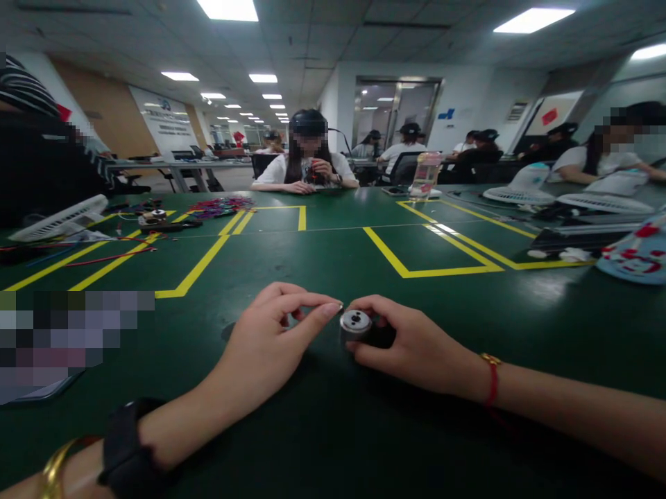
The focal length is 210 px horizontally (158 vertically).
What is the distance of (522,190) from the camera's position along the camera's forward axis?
805mm

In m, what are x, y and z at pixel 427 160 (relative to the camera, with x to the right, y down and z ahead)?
(0.321, -0.405, 0.739)

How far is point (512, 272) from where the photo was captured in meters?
0.396

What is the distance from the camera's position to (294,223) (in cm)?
62.7

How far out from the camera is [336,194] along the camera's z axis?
1.014 meters

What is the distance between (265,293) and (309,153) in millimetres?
1120

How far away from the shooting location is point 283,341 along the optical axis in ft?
0.536

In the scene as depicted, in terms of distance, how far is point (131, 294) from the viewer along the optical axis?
28.9cm

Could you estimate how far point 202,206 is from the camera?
761mm

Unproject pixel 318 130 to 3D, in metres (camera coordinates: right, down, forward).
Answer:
(-0.080, -0.831, 1.116)

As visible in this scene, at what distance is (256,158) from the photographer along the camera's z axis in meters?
2.179

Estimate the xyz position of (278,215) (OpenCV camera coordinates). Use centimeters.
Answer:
(-18.0, -15.0, 69.6)

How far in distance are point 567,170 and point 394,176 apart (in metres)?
1.320

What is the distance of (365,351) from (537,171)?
1019 millimetres

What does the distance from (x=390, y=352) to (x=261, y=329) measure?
0.116m

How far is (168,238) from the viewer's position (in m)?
0.526
